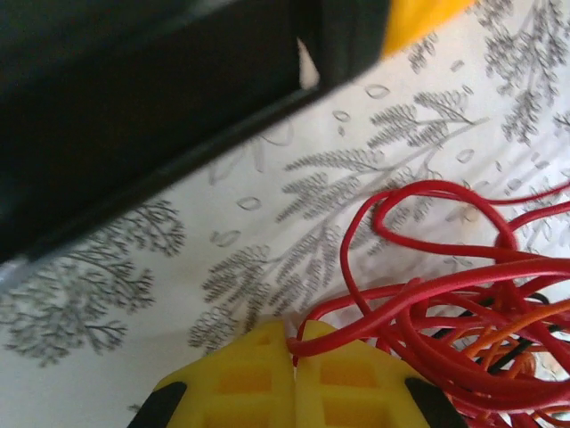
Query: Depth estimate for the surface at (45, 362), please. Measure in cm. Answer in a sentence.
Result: Seen from the camera, the surface at (45, 362) lies at a depth of 7.8 centimeters.
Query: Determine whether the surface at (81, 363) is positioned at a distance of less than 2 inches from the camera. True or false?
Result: false
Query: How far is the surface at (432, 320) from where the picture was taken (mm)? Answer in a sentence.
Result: Seen from the camera, the surface at (432, 320) lies at a depth of 97 millimeters.
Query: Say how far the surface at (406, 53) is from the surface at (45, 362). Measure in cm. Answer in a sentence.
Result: The real-world distance between the surface at (406, 53) and the surface at (45, 362) is approximately 12.1 centimeters.
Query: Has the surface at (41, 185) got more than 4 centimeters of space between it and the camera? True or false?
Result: true
